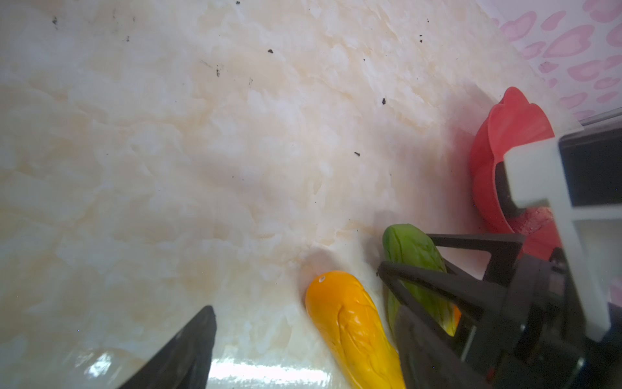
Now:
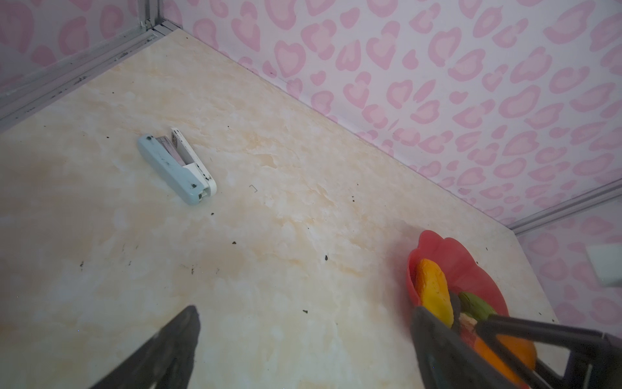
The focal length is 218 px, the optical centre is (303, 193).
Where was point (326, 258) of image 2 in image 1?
[383, 101]
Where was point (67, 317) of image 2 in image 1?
[51, 86]
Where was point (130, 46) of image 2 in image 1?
out of view
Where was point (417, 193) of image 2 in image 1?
[495, 55]
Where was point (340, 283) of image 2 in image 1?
[398, 134]
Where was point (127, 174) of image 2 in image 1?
out of view
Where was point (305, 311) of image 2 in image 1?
[357, 154]
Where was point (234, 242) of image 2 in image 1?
[271, 50]
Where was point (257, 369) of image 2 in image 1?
[304, 199]
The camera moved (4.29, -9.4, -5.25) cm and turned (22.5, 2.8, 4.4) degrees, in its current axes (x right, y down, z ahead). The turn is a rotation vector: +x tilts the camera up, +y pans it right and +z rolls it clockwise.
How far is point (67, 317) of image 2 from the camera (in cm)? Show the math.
Match in image 1: (51, 86)
Lens distortion: small, but non-square pixels can throw off triangulation
Depth ≈ 18.5 cm
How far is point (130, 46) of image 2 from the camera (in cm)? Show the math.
Match in image 1: out of view, so can't triangulate
Depth ≈ 39.4 cm
